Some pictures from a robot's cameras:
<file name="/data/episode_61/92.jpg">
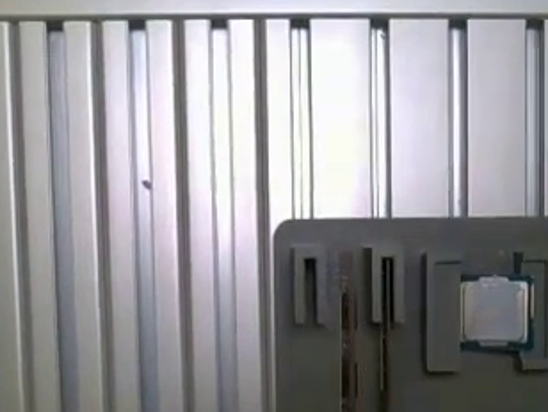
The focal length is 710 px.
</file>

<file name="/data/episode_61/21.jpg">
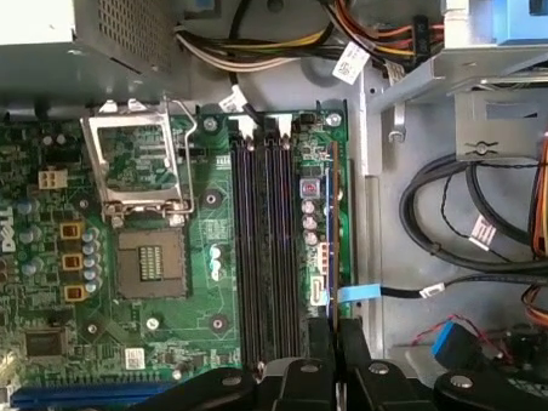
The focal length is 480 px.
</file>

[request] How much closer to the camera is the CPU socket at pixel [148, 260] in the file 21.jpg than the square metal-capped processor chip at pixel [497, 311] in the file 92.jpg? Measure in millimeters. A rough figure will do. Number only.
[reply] 54
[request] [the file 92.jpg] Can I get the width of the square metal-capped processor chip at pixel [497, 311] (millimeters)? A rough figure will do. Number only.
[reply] 32
